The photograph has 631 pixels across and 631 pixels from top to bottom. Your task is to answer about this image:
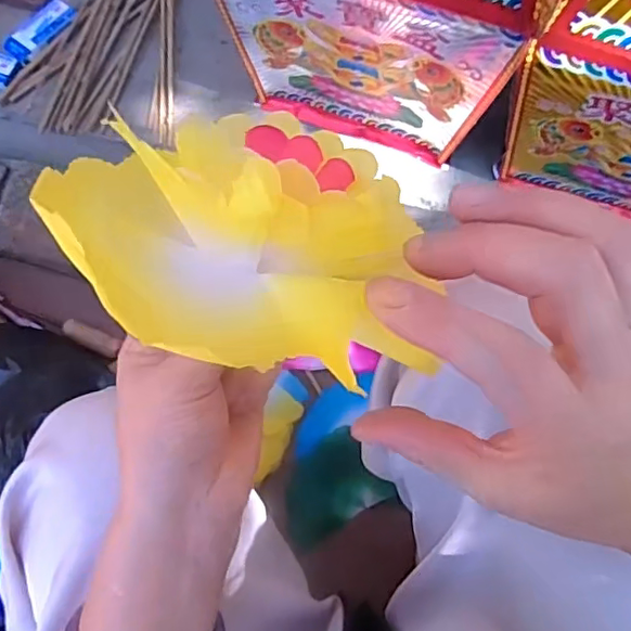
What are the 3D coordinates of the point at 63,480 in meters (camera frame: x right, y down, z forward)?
(-0.144, 0.094, 0.350)

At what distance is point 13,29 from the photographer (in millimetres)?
753

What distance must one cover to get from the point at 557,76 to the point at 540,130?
0.323 ft

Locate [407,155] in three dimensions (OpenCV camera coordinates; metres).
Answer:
(0.107, -0.187, 0.715)

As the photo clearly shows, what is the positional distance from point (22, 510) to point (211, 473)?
172mm

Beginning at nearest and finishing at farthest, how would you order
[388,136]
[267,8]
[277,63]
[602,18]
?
1. [602,18]
2. [267,8]
3. [277,63]
4. [388,136]

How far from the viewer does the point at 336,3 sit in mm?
525

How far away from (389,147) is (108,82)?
13.57 inches

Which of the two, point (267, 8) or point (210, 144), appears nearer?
point (210, 144)

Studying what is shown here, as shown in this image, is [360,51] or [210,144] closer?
[210,144]

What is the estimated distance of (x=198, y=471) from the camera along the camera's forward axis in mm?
251

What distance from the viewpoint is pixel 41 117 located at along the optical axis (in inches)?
28.35

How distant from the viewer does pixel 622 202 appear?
0.678 m

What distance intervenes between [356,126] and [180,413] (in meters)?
0.557

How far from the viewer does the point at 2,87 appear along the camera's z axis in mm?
733

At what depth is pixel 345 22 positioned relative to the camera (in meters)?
0.546

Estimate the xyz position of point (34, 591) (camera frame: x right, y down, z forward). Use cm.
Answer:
(-16.6, 16.2, 36.1)

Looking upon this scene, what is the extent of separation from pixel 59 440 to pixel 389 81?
465 millimetres

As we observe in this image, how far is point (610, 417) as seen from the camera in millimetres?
179

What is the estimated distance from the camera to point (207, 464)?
0.832 feet

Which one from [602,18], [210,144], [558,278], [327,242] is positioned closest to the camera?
[558,278]

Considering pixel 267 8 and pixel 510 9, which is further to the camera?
pixel 267 8

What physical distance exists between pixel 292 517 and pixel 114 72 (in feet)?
1.889
